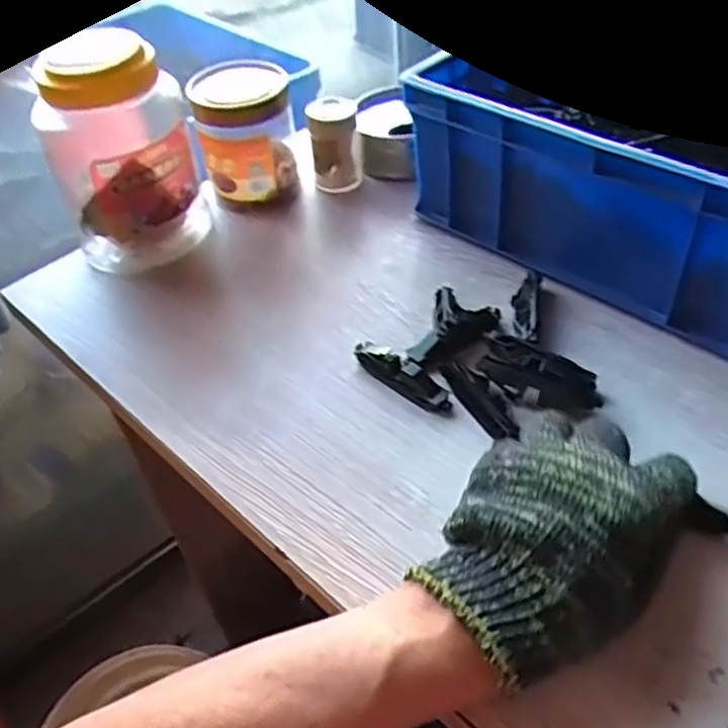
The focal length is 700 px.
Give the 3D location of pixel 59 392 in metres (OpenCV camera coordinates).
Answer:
(-0.528, 0.050, 1.206)

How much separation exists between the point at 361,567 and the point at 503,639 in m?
0.102

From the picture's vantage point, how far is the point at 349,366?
50.1 cm

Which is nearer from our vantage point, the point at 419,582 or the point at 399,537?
the point at 419,582

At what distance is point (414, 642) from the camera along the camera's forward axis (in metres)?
0.306

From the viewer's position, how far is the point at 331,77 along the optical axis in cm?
258.6

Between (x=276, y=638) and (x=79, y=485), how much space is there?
45.71 inches

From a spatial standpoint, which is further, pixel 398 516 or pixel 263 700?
pixel 398 516

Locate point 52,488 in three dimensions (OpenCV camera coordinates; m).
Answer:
(-0.605, 0.242, 1.353)

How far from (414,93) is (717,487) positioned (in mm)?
347

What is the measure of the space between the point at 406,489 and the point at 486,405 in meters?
0.075

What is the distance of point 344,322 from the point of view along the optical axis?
1.791ft

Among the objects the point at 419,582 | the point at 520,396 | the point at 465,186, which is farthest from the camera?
the point at 465,186

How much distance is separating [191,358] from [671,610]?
396 millimetres

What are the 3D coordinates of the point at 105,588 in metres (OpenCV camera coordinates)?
(-0.414, 0.360, 1.117)

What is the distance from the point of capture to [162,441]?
44.9 centimetres

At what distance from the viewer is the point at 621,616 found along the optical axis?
0.335m

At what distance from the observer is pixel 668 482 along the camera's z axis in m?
0.347

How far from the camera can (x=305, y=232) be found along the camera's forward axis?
2.161 feet

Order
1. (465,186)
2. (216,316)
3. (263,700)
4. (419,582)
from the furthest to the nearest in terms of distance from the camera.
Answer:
1. (216,316)
2. (465,186)
3. (419,582)
4. (263,700)

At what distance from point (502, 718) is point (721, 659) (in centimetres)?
11.3

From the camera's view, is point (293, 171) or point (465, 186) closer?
point (465, 186)

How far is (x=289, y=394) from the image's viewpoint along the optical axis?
0.501 metres
